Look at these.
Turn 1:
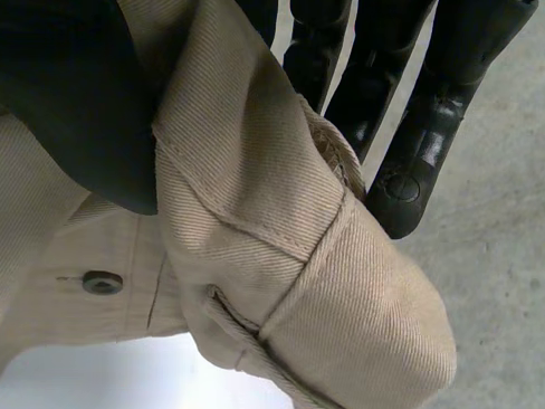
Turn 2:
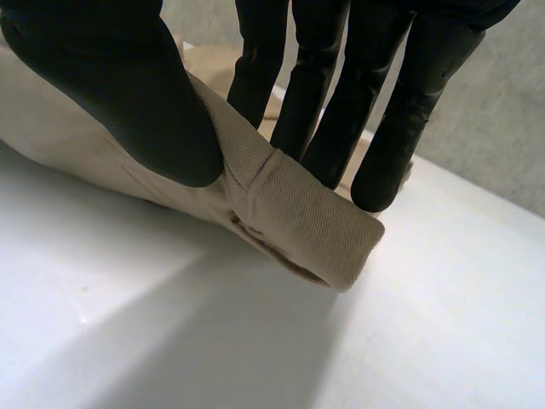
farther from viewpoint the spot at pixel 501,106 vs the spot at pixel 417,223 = The spot at pixel 501,106.
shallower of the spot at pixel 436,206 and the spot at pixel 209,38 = The spot at pixel 436,206.
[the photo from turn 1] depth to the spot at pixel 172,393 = 401 millimetres.
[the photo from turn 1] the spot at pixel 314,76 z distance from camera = 154 millimetres.
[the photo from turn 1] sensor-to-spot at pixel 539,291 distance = 555 millimetres.
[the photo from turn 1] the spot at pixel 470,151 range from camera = 633 millimetres.
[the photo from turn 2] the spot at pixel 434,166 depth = 607 millimetres.
